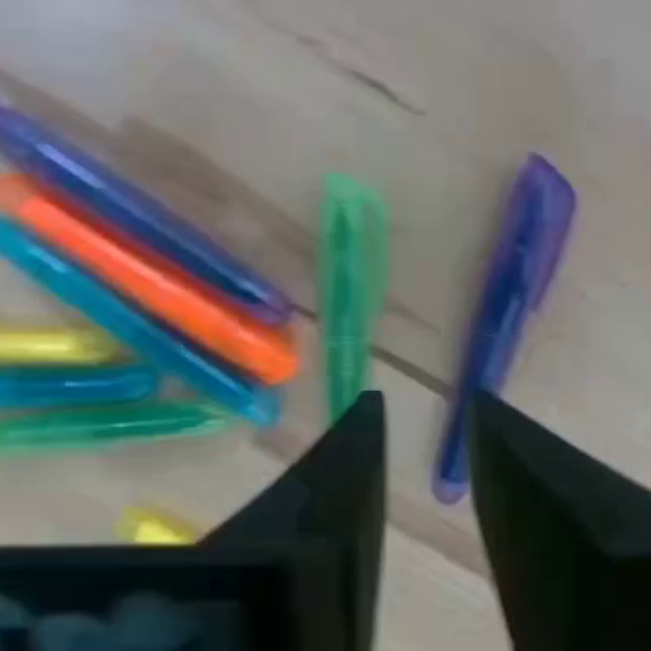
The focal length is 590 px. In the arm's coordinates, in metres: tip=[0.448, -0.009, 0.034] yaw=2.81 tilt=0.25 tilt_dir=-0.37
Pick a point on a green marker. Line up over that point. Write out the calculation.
Green marker: pixel (346, 288)
Going straight down, the gripper lands at: (462, 347)
Offset right in the image ~ -0.028 m
Offset up in the image ~ 0.013 m
Image right, in the arm's axes = (cos(yaw), sin(yaw)) = (cos(2.81), sin(2.81)) = (-0.946, 0.326)
Image up, in the arm's axes = (-sin(yaw), cos(yaw)) = (-0.326, -0.946)
Move = offset right * image right + offset up * image up = -0.028 * (-0.946, 0.326) + 0.013 * (-0.326, -0.946) = (0.022, -0.021) m
New position = tip + move = (0.448, -0.009) + (0.022, -0.021) = (0.470, -0.030) m
Length of the move = sqrt(0.022**2 + (-0.021)**2) = 0.030 m
Lined up to begin with (within 0.02 m)? 0.030 >= 0.02, so no
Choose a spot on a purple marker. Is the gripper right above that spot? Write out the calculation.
Purple marker: pixel (501, 326)
Going straight down, the gripper lands at: (462, 347)
Offset right in the image ~ 0.009 m
Offset up in the image ~ 0.006 m
Image right, in the arm's axes = (cos(yaw), sin(yaw)) = (cos(2.81), sin(2.81)) = (-0.946, 0.326)
Image up, in the arm's axes = (-sin(yaw), cos(yaw)) = (-0.326, -0.946)
Move = offset right * image right + offset up * image up = 0.009 * (-0.946, 0.326) + 0.006 * (-0.326, -0.946) = (-0.010, -0.003) m
New position = tip + move = (0.448, -0.009) + (-0.010, -0.003) = (0.438, -0.012) m
Length of the move = sqrt((-0.010)**2 + (-0.003)**2) = 0.010 m
Lined up (within 0.02 m)? 0.010 < 0.02, so yes
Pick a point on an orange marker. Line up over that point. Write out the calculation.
Orange marker: pixel (149, 281)
Going straight down, the gripper lands at: (462, 347)
Offset right in the image ~ -0.077 m
Offset up in the image ~ 0.014 m
Image right, in the arm's axes = (cos(yaw), sin(yaw)) = (cos(2.81), sin(2.81)) = (-0.946, 0.326)
Image up, in the arm's axes = (-sin(yaw), cos(yaw)) = (-0.326, -0.946)
Move = offset right * image right + offset up * image up = -0.077 * (-0.946, 0.326) + 0.014 * (-0.326, -0.946) = (0.068, -0.038) m
New position = tip + move = (0.448, -0.009) + (0.068, -0.038) = (0.516, -0.047) m
Length of the move = sqrt(0.068**2 + (-0.038)**2) = 0.078 m
Lined up to begin with (within 0.02 m)? 0.078 >= 0.02, so no
